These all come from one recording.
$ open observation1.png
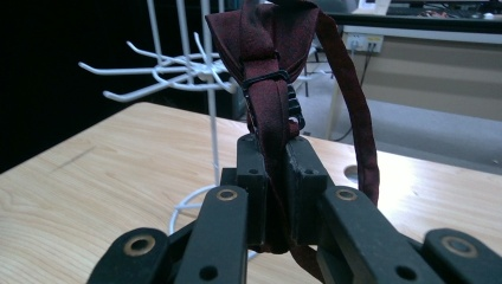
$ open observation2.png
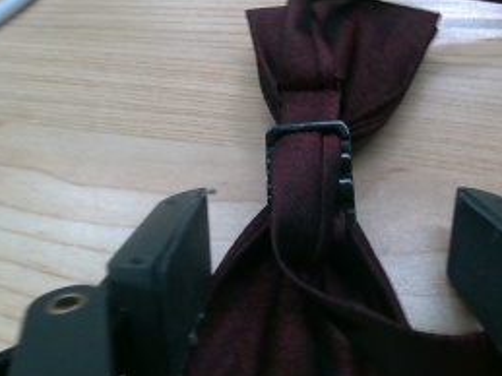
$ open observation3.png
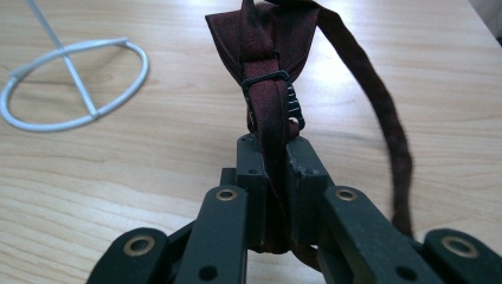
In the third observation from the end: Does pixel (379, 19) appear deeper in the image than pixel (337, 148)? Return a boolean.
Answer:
True
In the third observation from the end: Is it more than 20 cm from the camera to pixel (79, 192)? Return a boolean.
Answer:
True
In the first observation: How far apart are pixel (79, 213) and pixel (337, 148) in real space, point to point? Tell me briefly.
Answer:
Somewhere around 43.0 cm.
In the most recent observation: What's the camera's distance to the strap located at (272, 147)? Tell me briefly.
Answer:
About 9.0 cm from the camera.
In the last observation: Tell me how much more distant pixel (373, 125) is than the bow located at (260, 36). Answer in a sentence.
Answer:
The gap is 11.1 cm.
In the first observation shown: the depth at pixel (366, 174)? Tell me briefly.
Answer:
Depth: 10.0 cm.
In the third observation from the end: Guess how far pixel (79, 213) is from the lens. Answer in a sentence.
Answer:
Its depth is about 35.6 cm.
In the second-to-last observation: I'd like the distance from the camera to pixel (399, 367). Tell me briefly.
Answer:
7.6 cm from the camera.
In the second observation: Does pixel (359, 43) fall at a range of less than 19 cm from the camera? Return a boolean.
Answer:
True
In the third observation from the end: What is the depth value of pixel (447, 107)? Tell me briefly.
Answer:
137.3 cm from the camera.
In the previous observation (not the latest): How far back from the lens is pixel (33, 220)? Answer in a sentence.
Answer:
It's roughly 13.7 cm from the lens.
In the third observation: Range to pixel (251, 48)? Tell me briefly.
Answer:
9.2 cm.
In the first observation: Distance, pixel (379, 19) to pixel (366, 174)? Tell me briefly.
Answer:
roughly 140.6 cm
